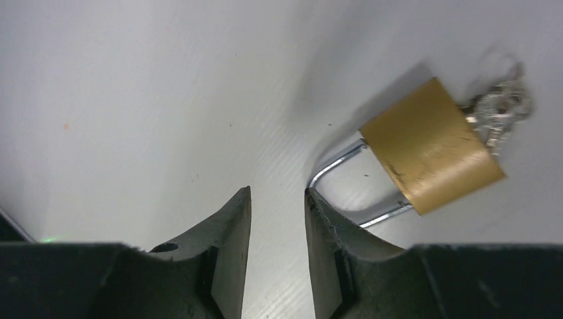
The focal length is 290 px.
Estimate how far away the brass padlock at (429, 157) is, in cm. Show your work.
Physical size ≈ 6.3 cm
Edges: (394, 105), (457, 198)
Size in pixels = √((457 − 394)² + (198 − 105)²) = 112 px
Distance = focal length × physical size ÷ size in pixels = 290 × 6.3 ÷ 112 = 16.3 cm
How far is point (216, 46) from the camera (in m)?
0.210
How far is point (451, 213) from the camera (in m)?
0.181
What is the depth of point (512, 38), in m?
0.147
